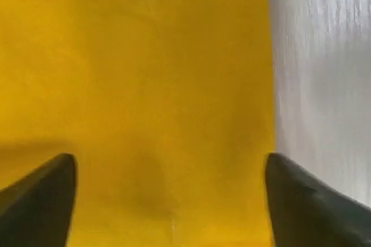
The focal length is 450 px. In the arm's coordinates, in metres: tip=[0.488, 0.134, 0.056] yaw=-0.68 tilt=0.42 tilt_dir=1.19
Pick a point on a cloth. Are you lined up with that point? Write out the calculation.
Cloth: at (103, 50)
Where the gripper would land: (181, 112)
Error right in the picture ≈ -0.031 m
Error up in the picture ≈ 0.025 m
Picture right, in the arm's axes = (cos(yaw), sin(yaw)) = (cos(-0.68), sin(-0.68)) = (0.778, -0.629)
Picture up, in the arm's axes = (-sin(yaw), cos(yaw)) = (0.629, 0.778)
Move = error right · picture right + error up · picture up = -0.031 · (0.778, -0.629) + 0.025 · (0.629, 0.778) = (-0.008, 0.039) m
New position = tip + move = (0.488, 0.134) + (-0.008, 0.039) = (0.480, 0.173) m
Length of the move = √((-0.008)² + 0.039²) = 0.040 m
Lined up (within 0.02 m)? 0.040 ≥ 0.02, so no
